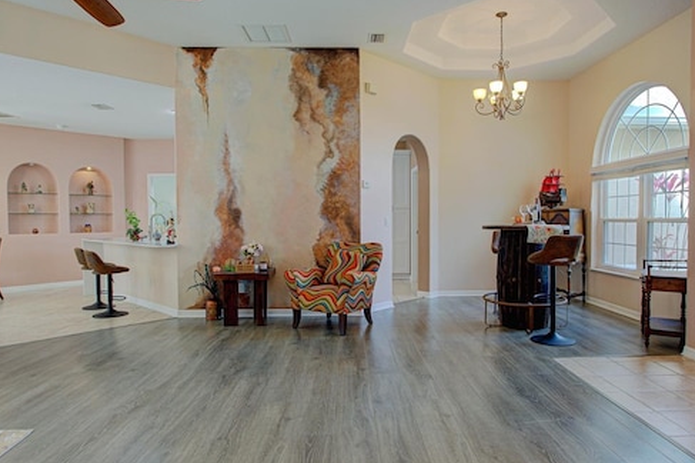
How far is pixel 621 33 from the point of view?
4.95 metres

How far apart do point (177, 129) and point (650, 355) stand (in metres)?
5.64

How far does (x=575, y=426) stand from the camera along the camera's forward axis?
2533mm

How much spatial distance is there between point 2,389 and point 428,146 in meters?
5.53

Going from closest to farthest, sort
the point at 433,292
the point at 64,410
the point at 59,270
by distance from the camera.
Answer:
the point at 64,410 < the point at 433,292 < the point at 59,270

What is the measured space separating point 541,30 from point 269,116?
12.0ft

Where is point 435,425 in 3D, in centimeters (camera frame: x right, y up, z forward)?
(54, -116, 261)

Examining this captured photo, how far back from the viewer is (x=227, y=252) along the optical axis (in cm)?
558

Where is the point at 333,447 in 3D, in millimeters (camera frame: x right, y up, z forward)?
(-73, -1171, 2371)

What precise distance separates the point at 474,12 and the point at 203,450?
518 cm

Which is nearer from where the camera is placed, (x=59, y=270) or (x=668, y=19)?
(x=668, y=19)

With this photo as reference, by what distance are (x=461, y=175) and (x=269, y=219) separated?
3.08 metres

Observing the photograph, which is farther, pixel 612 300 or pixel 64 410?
pixel 612 300

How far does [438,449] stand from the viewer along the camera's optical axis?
233cm

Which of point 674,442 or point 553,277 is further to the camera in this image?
point 553,277

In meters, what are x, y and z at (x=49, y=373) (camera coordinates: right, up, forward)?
(-2.43, -1.16, 3.68)

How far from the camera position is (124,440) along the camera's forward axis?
2.52 metres

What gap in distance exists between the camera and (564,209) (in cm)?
587

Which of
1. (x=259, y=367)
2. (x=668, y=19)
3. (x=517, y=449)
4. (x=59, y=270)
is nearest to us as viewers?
(x=517, y=449)

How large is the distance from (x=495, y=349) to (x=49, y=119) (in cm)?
759

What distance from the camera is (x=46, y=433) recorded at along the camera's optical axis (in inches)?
104

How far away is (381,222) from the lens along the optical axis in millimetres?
5826

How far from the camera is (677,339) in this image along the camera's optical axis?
428 centimetres
